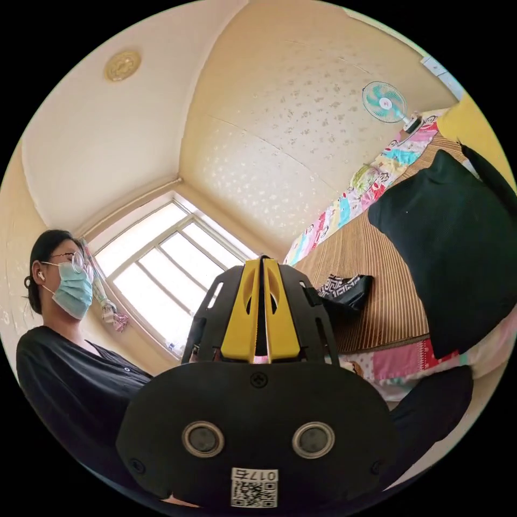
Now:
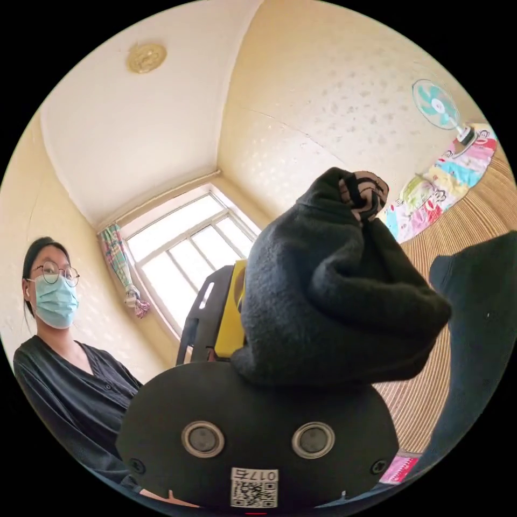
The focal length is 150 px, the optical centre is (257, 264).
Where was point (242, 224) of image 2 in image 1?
[207, 228]
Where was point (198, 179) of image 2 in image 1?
[161, 187]
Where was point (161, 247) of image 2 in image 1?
[130, 258]
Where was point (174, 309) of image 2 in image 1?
[153, 321]
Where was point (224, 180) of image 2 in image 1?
[186, 186]
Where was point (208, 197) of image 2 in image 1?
[171, 204]
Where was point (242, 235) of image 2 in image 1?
[209, 238]
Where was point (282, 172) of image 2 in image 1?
[242, 175]
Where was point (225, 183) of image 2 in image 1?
[187, 190]
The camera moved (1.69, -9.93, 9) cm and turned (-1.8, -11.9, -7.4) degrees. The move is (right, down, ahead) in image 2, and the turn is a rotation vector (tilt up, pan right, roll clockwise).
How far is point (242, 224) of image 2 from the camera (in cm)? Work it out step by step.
Match in image 1: (207, 228)
Lens distortion: small
With the camera's turn undone = (207, 228) rotated by (1.8, 11.9, 7.4) degrees = (245, 221)
Parallax in x = 245 - 242 = 3 px, too small to triangulate
Estimated depth ≈ 243.8 cm
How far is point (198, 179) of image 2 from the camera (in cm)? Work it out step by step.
Match in image 1: (161, 187)
Lens distortion: too large to triangulate
Estimated depth ≈ 236.6 cm
